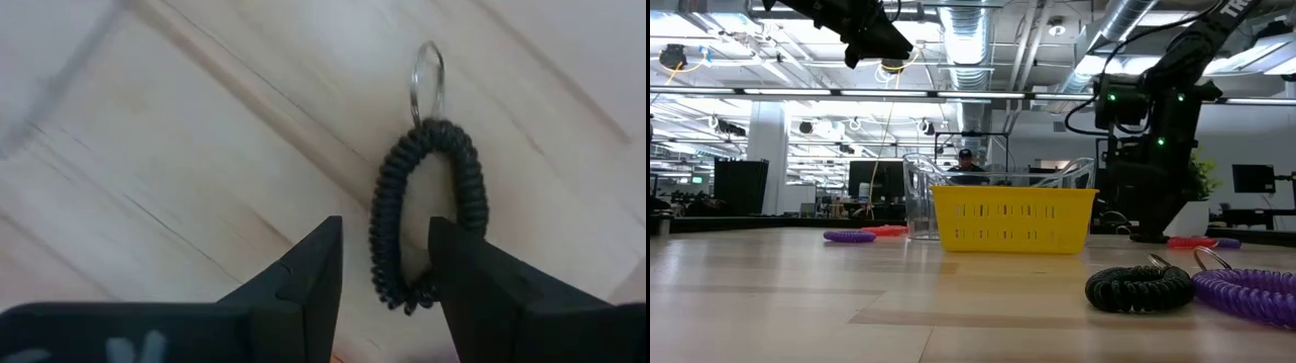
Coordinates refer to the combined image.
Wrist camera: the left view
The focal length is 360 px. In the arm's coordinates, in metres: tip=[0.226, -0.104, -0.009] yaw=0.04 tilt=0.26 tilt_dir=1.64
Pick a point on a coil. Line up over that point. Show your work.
Coil: at (384, 226)
Going straight down, the gripper lands at: (387, 228)
Gap right in the picture ≈ -0.001 m
Gap up in the picture ≈ 0.001 m
Picture right, in the arm's axes = (cos(yaw), sin(yaw)) = (cos(0.04), sin(0.04)) = (0.999, 0.040)
Picture up, in the arm's axes = (-sin(yaw), cos(yaw)) = (-0.040, 0.999)
Move = gap right * picture right + gap up * picture up = -0.001 * (0.999, 0.040) + 0.001 * (-0.040, 0.999) = (-0.001, 0.001) m
Goal = tip + move = (0.226, -0.104) + (-0.001, 0.001) = (0.225, -0.103) m
Distance to move = sqrt((-0.001)^2 + 0.001^2) = 0.001 m
Lined up before the move (within 0.02 m)? 0.001 < 0.02, so yes
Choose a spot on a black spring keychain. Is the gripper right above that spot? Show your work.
Black spring keychain: at (430, 212)
Going straight down, the gripper lands at: (387, 228)
Gap right in the picture ≈ 0.014 m
Gap up in the picture ≈ 0.004 m
Picture right, in the arm's axes = (cos(yaw), sin(yaw)) = (cos(0.04), sin(0.04)) = (0.999, 0.040)
Picture up, in the arm's axes = (-sin(yaw), cos(yaw)) = (-0.040, 0.999)
Move = gap right * picture right + gap up * picture up = 0.014 * (0.999, 0.040) + 0.004 * (-0.040, 0.999) = (0.014, 0.005) m
Goal = tip + move = (0.226, -0.104) + (0.014, 0.005) = (0.240, -0.099) m
Distance to move = sqrt(0.014^2 + 0.005^2) = 0.015 m
Lined up (within 0.02 m)? 0.015 < 0.02, so yes
